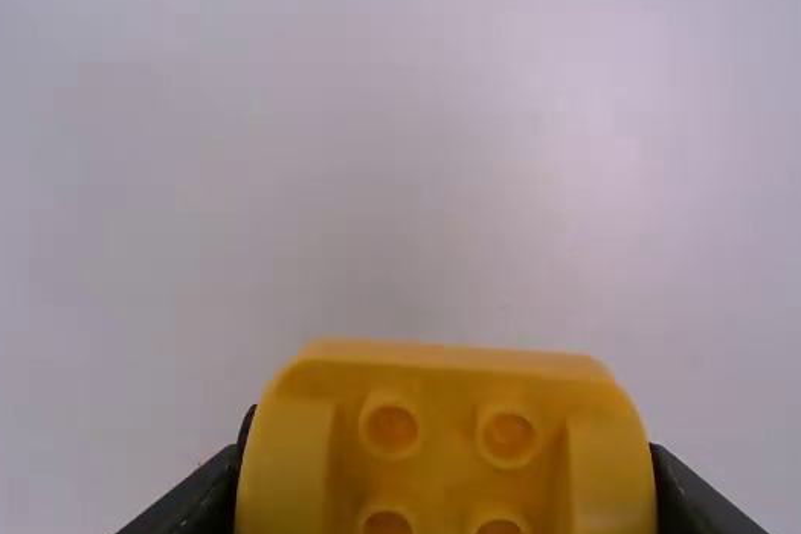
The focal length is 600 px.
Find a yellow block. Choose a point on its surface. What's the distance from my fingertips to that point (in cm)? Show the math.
Where the fingertips would meet: at (435, 479), depth ≈ 9.5 cm
Yellow block: at (427, 485), depth ≈ 8.1 cm
Forward = object depth − fingertip depth = 8.1 − 9.5 = -1.4 cm
Right of the fingertips ≈ -0.1 cm
Down from the fingertips ≈ -0.4 cm
Distance = √(forward² + right² + down²) = √((-1.4)² + (-0.1)² + (-0.4)²) = 1.5 cm
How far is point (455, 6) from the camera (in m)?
0.211
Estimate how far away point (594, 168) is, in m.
0.221
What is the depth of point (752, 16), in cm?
20.5
